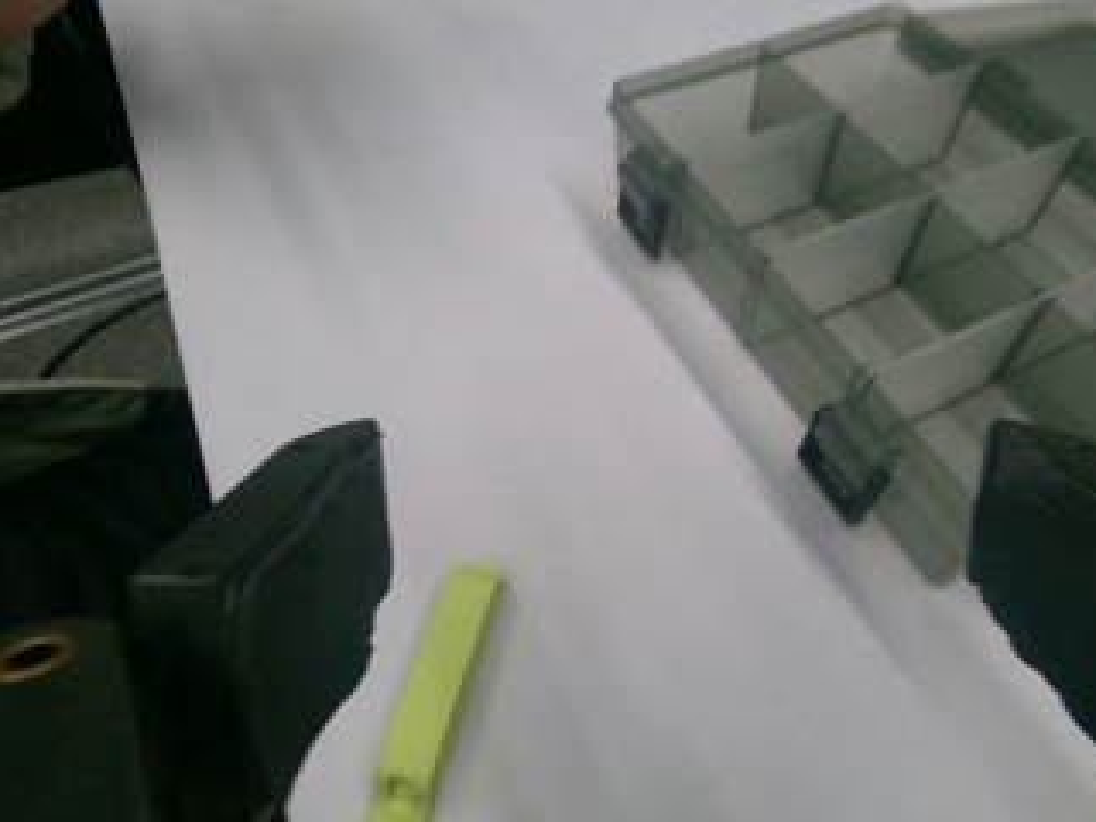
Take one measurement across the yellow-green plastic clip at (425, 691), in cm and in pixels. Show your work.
Real span ≈ 1.3 cm
Opposite edges: (407, 685), (459, 702)
Span in pixels = √((459 - 407)² + (702 - 685)²) = 55 px
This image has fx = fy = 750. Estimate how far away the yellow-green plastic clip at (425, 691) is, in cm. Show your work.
Depth = focal length × real span / span in pixels = 750 × 1.3 / 55 = 17.7 cm
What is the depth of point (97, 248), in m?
1.180
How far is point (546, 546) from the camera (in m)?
0.207
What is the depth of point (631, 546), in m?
0.207
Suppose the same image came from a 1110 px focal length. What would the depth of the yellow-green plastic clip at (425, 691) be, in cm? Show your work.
Depth = focal length × real span / span in pixels = 1110 × 1.3 / 55 = 26.2 cm
